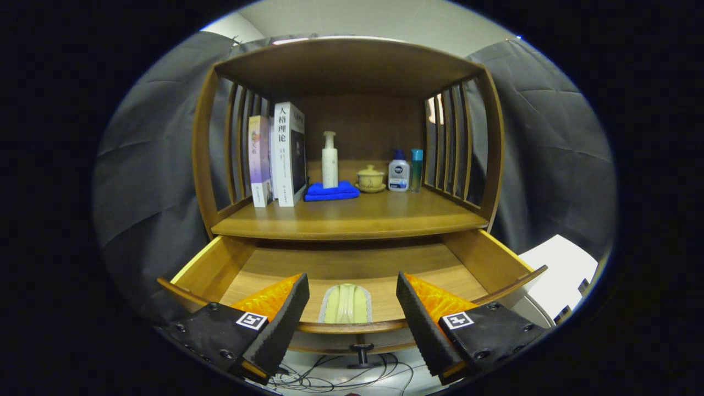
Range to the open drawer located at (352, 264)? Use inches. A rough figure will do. approximately 14 inches
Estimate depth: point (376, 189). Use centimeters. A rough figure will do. approximately 48 centimeters
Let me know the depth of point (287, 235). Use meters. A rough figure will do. approximately 0.26 meters
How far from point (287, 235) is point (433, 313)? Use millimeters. approximately 233 millimeters
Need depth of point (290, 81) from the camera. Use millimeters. approximately 341 millimeters
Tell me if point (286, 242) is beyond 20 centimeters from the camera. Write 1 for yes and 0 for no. 1
